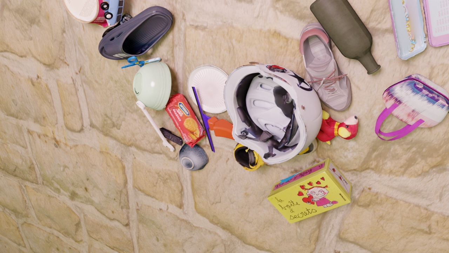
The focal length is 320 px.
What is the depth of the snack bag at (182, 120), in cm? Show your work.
Opposite edges: (171, 96), (197, 141)
True span across the line of sight ≈ 16.7 cm
Apparent span = √((197 - 171)² + (141 - 96)²) = 52 px
Depth = focal length · true span / apparent span = 320 · 16.7 / 52 = 102.8 cm
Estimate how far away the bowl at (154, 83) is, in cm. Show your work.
Opposite edges: (155, 62), (155, 110)
True span across the line of sight ≈ 14.5 cm
Apparent span = 110 - 62 = 48 px
Depth = focal length · true span / apparent span = 320 · 14.5 / 48 = 96.7 cm
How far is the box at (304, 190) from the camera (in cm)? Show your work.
Opposite edges: (277, 209), (345, 177)
True span across the line of sight ≈ 22.7 cm
Apparent span = √((345 - 277)² + (209 - 177)²) = 75 px
Depth = focal length · true span / apparent span = 320 · 22.7 / 75 = 96.9 cm
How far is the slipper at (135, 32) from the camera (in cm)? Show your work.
Opposite edges: (101, 55), (172, 14)
True span across the line of sight ≈ 23.6 cm
Apparent span = √((172 - 101)² + (55 - 14)²) = 82 px
Depth = focal length · true span / apparent span = 320 · 23.6 / 82 = 92.1 cm
